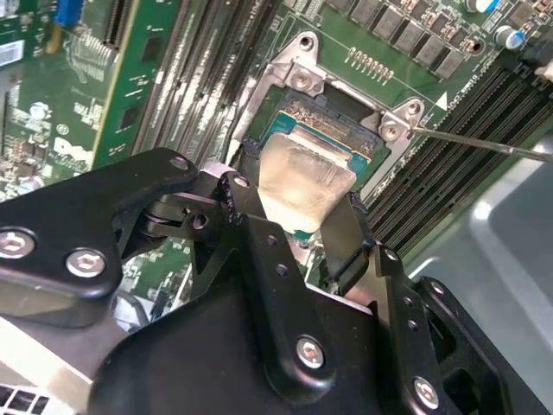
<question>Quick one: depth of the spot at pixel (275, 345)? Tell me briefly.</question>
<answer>Looking through the camera, the spot at pixel (275, 345) is about 6.0 cm away.</answer>
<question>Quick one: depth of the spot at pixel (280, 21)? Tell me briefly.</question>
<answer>Looking through the camera, the spot at pixel (280, 21) is about 13.3 cm away.</answer>
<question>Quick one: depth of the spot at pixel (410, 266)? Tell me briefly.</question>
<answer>Looking through the camera, the spot at pixel (410, 266) is about 20.5 cm away.</answer>
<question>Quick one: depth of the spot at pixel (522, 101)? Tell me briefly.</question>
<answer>Looking through the camera, the spot at pixel (522, 101) is about 14.7 cm away.</answer>
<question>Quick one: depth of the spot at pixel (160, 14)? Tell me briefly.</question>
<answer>Looking through the camera, the spot at pixel (160, 14) is about 11.7 cm away.</answer>
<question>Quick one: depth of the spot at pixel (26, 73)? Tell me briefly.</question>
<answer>Looking through the camera, the spot at pixel (26, 73) is about 14.7 cm away.</answer>
